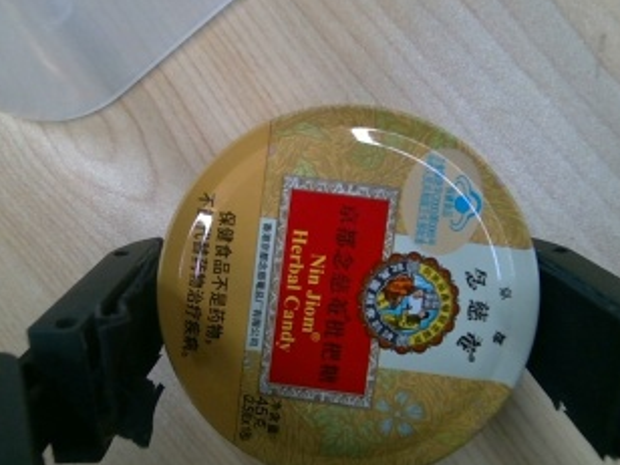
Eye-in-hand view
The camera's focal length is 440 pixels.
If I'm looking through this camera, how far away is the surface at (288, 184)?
0.069 m
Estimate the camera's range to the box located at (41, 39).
0.101 m
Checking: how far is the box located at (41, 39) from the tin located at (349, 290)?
0.095 m
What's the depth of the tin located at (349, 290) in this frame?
0.070 m
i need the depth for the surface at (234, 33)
0.101 m
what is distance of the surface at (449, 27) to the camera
0.100 m
